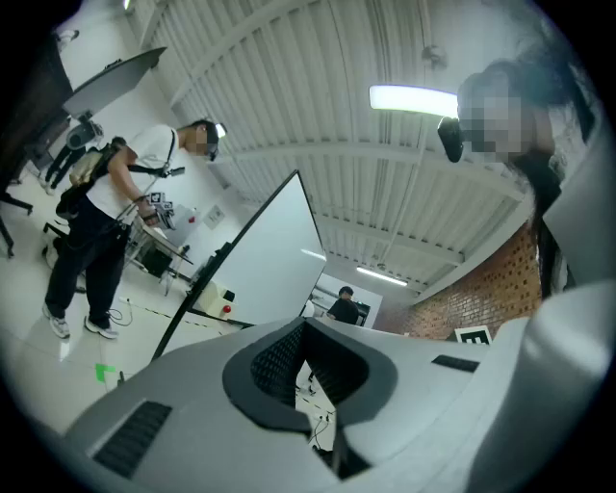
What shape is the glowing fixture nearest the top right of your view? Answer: It is a long, narrow strip.
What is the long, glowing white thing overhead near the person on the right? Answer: It is a ceiling light.
Who's closer to the camera, pixel 335,217 or pixel 266,213? Answer: pixel 266,213
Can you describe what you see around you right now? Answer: I'm in a bright indoor workspace with a ribbed white ceiling, long lights and a brick wall on one side. Several people are around, including one on the left wearing a headset and a backpack, and a large white board with a dark frame stands in the middle. A pale grey casing with dark textured pads fills the bottom of my view.
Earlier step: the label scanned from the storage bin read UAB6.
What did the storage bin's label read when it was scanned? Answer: The storage bin's label read UAB6.
